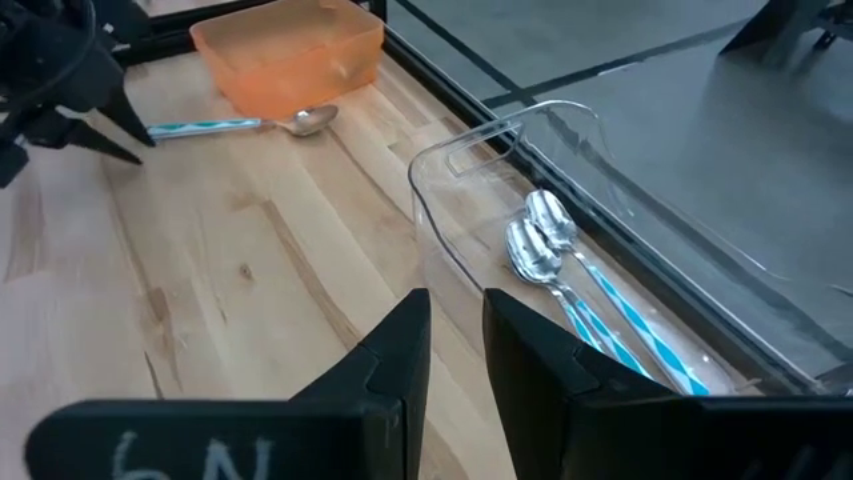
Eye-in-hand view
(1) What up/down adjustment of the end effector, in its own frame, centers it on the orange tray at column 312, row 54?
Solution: up 7.6 centimetres
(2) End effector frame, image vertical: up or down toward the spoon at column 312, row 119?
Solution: up
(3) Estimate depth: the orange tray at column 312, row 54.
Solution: 45.8 centimetres
